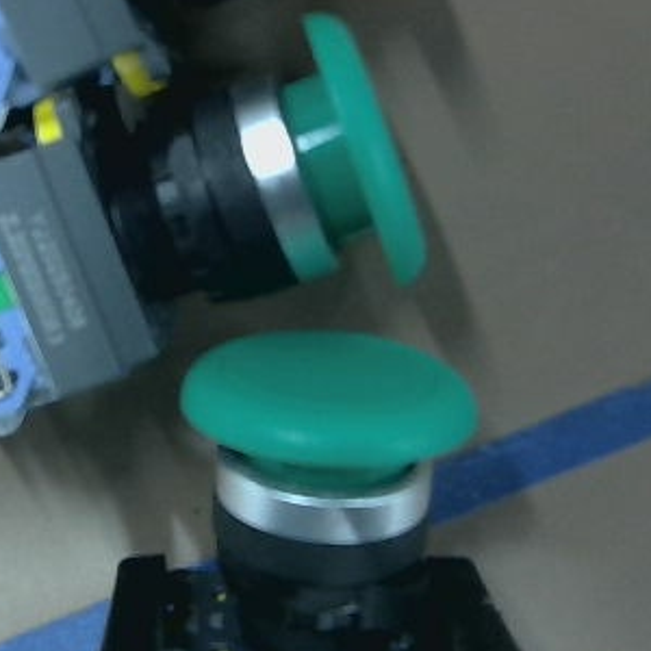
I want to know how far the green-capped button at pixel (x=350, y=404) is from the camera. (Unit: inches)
5.2 inches
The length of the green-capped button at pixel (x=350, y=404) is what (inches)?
1.6 inches
